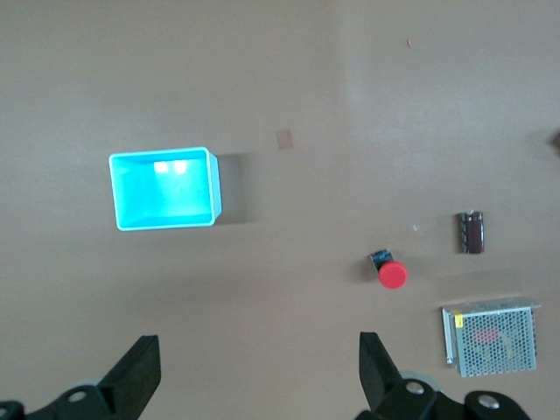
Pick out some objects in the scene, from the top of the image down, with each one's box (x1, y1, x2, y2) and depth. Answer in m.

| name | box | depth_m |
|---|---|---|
| blue plastic bin | [109, 147, 221, 231] | 0.546 |
| black cylindrical capacitor | [460, 211, 485, 254] | 0.499 |
| metal power supply | [442, 298, 541, 377] | 0.503 |

